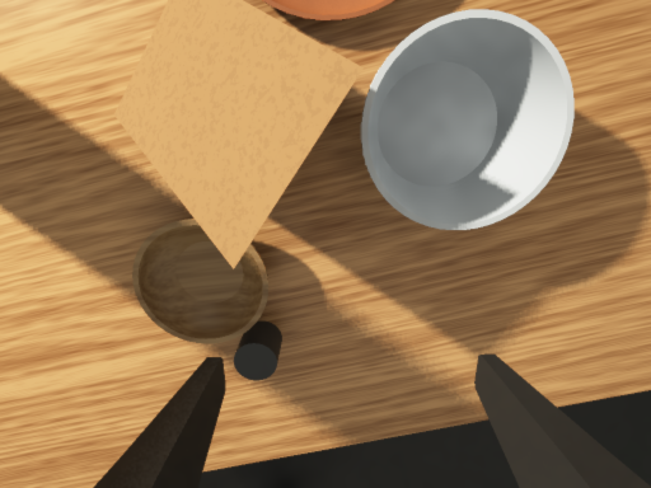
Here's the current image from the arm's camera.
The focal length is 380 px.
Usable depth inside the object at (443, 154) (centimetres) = 5.3
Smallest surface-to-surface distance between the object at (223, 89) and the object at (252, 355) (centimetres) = 8.1
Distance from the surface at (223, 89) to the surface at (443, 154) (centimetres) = 13.8
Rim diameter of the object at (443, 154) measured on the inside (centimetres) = 9.6
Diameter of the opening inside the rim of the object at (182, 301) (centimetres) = 8.0
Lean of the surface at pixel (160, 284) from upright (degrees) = 47
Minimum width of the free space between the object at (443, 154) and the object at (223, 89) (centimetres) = 0.8
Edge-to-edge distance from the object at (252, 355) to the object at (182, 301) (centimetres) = 0.6
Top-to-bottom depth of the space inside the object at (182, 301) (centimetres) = 2.0
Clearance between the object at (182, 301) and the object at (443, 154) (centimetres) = 8.5
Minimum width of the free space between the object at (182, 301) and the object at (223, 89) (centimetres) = 1.4
